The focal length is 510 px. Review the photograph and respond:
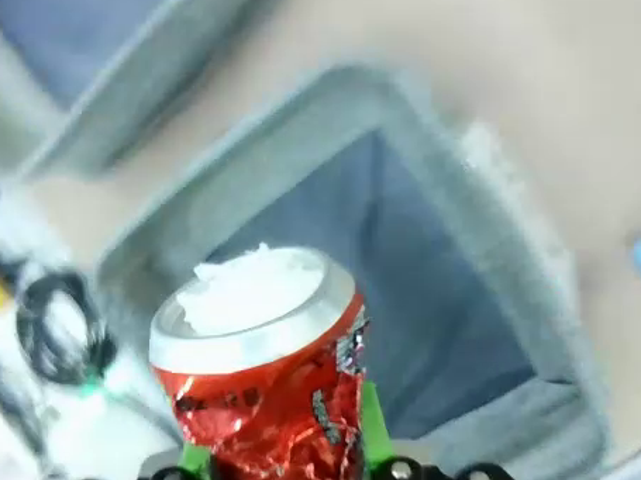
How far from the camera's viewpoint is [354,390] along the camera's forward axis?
0.394 ft

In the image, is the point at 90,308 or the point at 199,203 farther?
the point at 90,308

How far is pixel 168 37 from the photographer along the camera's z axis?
0.756 feet

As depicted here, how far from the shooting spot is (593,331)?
32.4 centimetres

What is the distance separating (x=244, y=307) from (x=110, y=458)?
46.8 centimetres

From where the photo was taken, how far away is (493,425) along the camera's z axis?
1.108 ft

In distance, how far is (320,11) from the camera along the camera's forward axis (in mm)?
304

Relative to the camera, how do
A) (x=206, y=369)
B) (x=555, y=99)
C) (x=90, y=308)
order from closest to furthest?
(x=206, y=369), (x=555, y=99), (x=90, y=308)

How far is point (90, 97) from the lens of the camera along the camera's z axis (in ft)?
0.75

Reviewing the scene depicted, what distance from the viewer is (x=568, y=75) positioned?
287 millimetres

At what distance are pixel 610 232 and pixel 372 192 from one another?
164 mm

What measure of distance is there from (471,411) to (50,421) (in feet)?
1.73

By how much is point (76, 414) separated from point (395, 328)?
41.2 centimetres

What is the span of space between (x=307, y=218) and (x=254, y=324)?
22.4cm

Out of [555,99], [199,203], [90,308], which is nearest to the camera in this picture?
[555,99]

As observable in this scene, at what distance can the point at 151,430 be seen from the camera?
540mm

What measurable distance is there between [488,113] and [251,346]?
0.824ft

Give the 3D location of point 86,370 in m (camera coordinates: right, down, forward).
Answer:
(-0.272, 0.151, 0.539)

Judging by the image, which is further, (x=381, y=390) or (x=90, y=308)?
(x=90, y=308)

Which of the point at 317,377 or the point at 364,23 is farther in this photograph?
the point at 364,23

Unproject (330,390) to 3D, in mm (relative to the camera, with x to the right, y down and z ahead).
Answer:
(3, 35, 116)

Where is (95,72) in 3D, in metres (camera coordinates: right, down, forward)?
(-0.158, -0.123, 0.328)

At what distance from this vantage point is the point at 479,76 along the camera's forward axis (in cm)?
29.9
